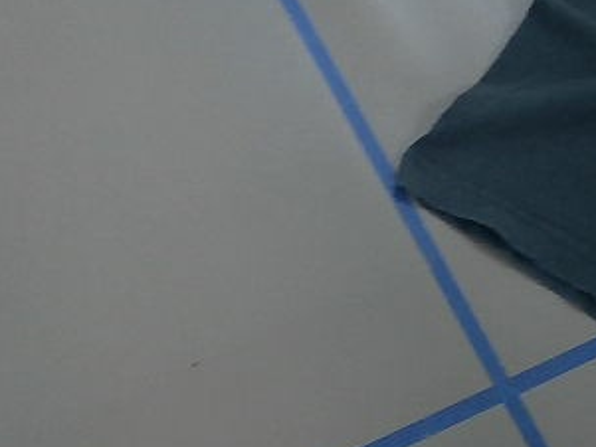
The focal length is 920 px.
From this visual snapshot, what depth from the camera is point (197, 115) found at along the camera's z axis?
0.54m

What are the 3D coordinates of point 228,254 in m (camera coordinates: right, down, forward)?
(-0.038, 0.017, 0.504)

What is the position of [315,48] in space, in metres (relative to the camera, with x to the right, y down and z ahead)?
(0.011, -0.105, 0.561)

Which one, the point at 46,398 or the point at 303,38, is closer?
the point at 46,398

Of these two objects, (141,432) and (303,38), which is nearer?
(141,432)

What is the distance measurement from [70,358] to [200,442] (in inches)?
3.20

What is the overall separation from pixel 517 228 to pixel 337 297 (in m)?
0.11

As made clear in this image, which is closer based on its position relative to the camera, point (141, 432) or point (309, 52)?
point (141, 432)

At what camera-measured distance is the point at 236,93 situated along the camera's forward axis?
54.5 cm

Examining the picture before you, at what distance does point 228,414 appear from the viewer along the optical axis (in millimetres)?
469

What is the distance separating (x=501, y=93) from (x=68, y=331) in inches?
11.16

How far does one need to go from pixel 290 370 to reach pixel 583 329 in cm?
16.2

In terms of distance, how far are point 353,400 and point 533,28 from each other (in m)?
0.26

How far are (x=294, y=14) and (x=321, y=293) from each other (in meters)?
0.18

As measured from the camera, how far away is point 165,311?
1.605 feet

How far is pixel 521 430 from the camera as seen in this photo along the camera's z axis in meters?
0.47

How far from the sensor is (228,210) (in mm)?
515

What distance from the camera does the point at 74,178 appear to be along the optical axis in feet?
1.70

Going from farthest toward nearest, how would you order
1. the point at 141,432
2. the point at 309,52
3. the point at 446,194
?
the point at 309,52, the point at 446,194, the point at 141,432

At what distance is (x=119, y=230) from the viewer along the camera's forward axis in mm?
506

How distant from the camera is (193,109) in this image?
1.770 feet

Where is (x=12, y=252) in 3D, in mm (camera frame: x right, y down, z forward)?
(-154, 16, 498)

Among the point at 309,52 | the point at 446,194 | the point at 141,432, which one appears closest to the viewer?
the point at 141,432
